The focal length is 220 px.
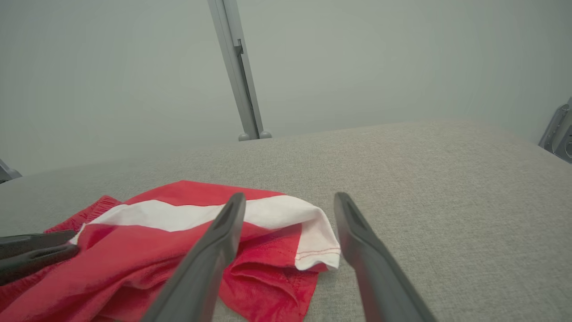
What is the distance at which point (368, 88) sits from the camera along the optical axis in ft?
2.100

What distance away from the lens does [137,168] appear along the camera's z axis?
0.370 m

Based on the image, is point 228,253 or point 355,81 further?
point 355,81

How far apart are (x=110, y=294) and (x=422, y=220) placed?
25.2cm

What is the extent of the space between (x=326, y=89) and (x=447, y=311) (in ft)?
2.011

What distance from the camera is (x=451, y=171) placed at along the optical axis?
0.846 ft

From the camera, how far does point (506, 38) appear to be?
0.542 metres

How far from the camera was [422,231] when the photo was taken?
0.640 feet

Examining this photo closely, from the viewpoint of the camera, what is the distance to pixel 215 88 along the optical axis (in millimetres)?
658

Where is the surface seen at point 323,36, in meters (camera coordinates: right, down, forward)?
(0.099, -0.368, 0.566)

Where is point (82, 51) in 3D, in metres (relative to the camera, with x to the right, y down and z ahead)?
(-0.572, -0.357, 0.597)

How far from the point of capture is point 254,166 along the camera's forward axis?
31.7 centimetres

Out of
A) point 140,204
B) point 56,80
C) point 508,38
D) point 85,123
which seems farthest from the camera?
point 85,123

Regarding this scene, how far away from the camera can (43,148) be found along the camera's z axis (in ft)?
2.562

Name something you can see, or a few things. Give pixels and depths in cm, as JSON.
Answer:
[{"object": "white leg hem", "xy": [315, 237], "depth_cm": 17.6}]

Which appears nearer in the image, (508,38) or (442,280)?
(442,280)

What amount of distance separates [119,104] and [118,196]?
55.1cm

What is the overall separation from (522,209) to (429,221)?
0.301ft
